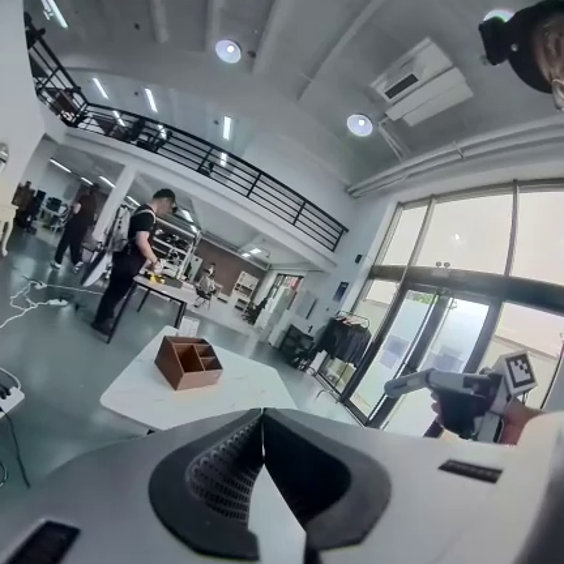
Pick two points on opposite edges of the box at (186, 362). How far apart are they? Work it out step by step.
Physical size ≈ 24.4 cm
Edges: (154, 362), (219, 362)
Size in the image = 219 − 154 = 65 px
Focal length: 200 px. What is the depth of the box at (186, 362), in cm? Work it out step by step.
Distance = focal length × physical size ÷ size in the image = 200 × 24.4 ÷ 65 = 75.1 cm
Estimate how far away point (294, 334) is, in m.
4.574
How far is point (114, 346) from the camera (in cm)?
176.4
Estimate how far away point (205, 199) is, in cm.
386.5
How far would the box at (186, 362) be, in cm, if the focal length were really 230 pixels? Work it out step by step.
Distance = focal length × physical size ÷ size in the image = 230 × 24.4 ÷ 65 = 86.3 cm
